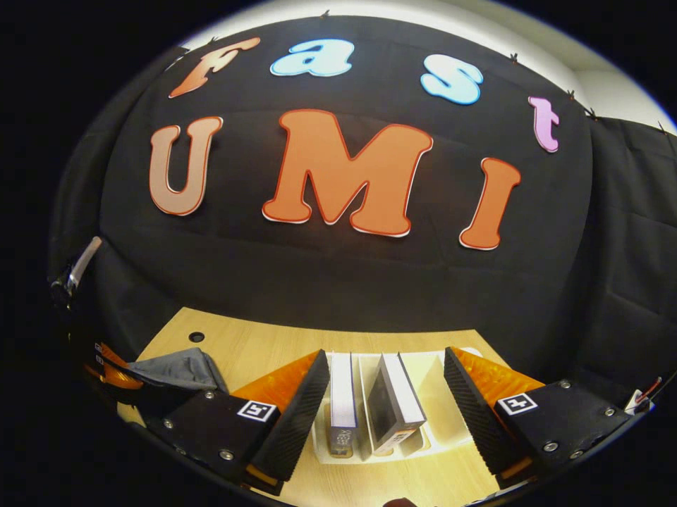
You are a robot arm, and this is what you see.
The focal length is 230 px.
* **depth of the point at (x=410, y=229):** 21 inches.
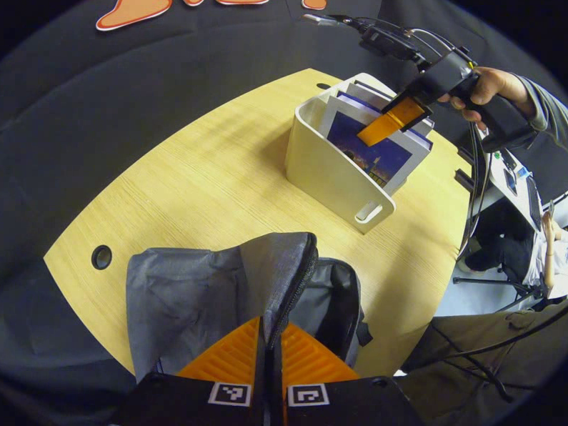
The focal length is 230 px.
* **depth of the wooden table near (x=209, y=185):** 18 inches.
